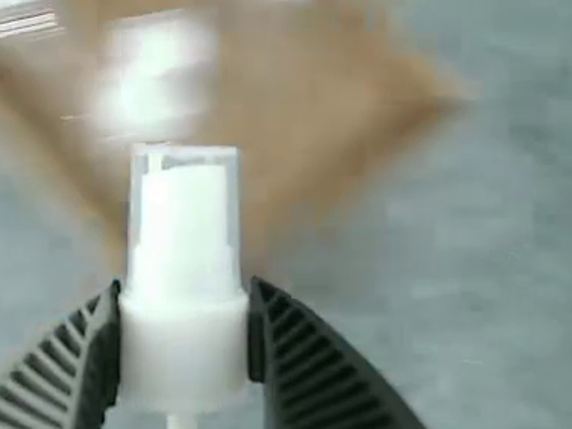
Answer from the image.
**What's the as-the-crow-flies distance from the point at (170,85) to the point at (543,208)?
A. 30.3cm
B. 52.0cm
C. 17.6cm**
C

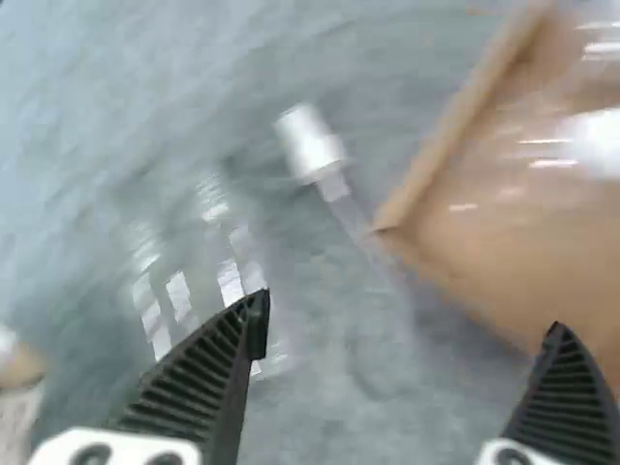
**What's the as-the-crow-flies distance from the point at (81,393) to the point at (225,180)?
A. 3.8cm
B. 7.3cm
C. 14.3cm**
C

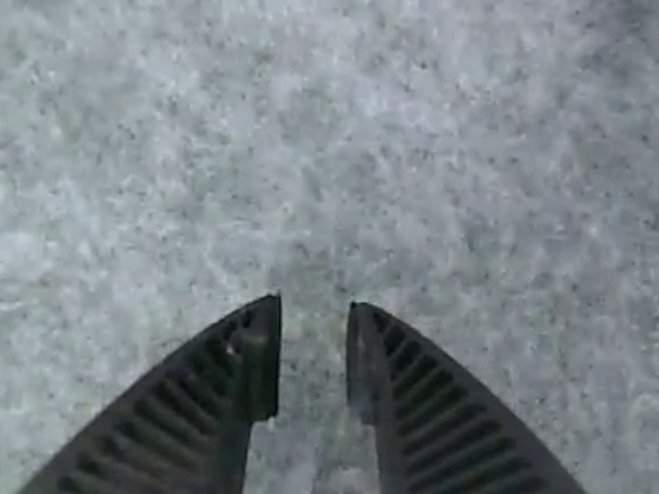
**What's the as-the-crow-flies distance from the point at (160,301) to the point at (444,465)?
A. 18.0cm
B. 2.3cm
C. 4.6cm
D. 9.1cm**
D

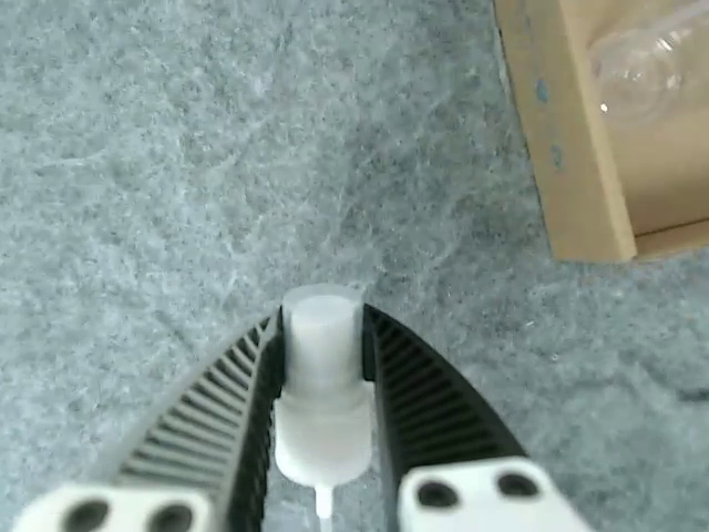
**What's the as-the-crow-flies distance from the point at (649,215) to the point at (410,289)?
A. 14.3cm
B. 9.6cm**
B

